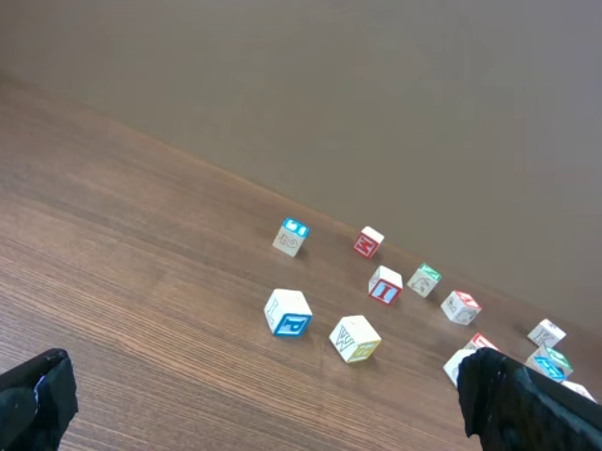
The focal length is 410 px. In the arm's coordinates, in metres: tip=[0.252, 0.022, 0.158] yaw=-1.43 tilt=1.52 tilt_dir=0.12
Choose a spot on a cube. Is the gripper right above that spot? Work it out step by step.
Cube: pixel (355, 338)
Going straight down, the gripper lands: below the picture
Gap right in the picture ≈ 0.143 m
Gap up in the picture ≈ 0.203 m
Picture right, in the arm's axes = (cos(yaw), sin(yaw)) = (cos(-1.43), sin(-1.43)) = (0.140, -0.990)
Picture up, in the arm's axes = (-sin(yaw), cos(yaw)) = (0.990, 0.140)
Move = gap right * picture right + gap up * picture up = 0.143 * (0.140, -0.990) + 0.203 * (0.990, 0.140) = (0.221, -0.113) m
New position = tip + move = (0.252, 0.022) + (0.221, -0.113) = (0.473, -0.091) m
Distance to move = sqrt(0.221^2 + (-0.113)^2) = 0.248 m
Lined up (within 0.02 m)? 0.248 >= 0.02, so no
